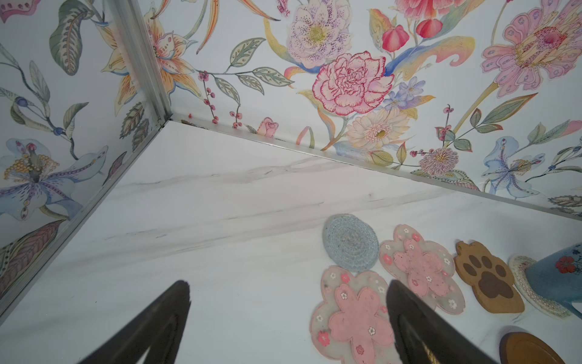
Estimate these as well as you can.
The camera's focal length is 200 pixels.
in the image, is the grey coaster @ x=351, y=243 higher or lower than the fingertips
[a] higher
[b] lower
a

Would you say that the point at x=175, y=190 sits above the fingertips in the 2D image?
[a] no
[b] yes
b

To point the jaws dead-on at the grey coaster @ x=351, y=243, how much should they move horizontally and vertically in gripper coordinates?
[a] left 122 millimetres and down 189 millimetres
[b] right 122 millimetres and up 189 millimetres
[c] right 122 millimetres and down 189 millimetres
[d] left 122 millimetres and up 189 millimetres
c

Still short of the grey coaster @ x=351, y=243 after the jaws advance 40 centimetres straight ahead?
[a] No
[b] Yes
a

